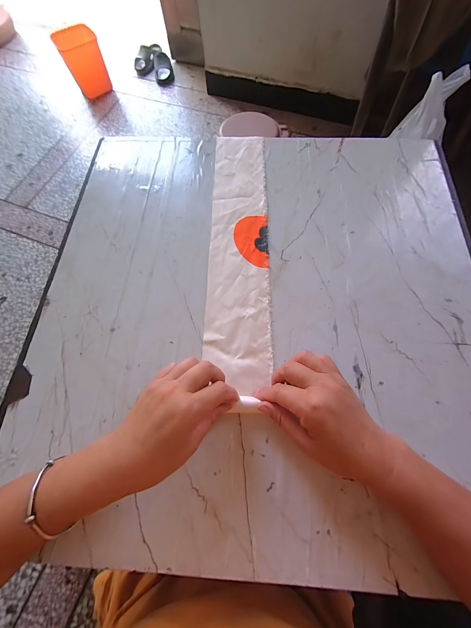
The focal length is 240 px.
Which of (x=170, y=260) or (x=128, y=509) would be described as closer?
(x=128, y=509)

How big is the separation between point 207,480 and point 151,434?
10.2 centimetres

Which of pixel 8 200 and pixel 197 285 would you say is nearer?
pixel 197 285

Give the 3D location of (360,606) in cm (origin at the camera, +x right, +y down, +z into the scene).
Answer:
(23.5, 54.9, 45.6)

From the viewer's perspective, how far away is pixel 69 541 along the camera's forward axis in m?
0.248

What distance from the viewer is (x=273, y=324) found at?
1.049 feet

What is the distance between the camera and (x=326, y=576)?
0.234 metres

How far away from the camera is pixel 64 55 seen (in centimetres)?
140.8

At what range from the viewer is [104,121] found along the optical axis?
1.464 meters

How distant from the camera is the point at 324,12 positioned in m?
1.085

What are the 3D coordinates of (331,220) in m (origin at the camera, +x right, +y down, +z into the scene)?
(0.149, -0.145, 0.377)

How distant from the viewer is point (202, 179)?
41.4cm

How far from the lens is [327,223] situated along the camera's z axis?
375 mm

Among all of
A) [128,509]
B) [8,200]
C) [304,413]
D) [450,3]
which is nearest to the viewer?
[304,413]

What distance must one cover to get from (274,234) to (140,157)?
28.5cm

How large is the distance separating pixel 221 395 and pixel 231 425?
0.216 ft

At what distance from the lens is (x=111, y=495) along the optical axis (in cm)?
20.3

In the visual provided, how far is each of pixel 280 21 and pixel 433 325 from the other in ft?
5.475

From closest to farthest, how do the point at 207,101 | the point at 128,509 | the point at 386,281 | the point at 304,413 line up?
1. the point at 304,413
2. the point at 128,509
3. the point at 386,281
4. the point at 207,101

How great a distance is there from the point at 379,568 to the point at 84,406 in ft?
1.151

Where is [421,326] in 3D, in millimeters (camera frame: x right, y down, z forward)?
(239, 16, 312)

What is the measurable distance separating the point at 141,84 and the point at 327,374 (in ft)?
7.263

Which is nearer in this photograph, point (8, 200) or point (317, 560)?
point (317, 560)
